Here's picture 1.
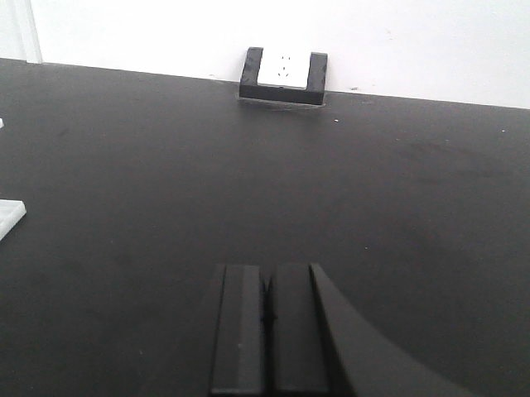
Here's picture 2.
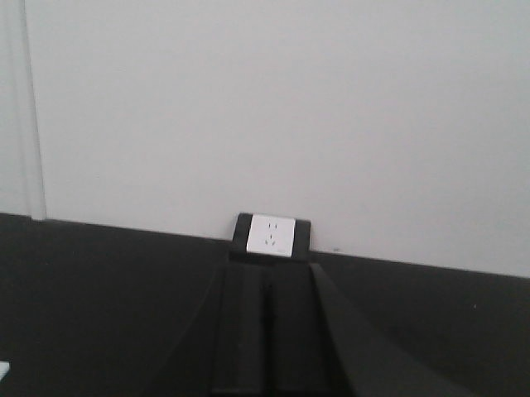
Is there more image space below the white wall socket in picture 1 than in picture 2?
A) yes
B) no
A)
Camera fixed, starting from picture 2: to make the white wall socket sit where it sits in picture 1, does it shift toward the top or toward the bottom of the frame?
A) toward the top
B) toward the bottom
A)
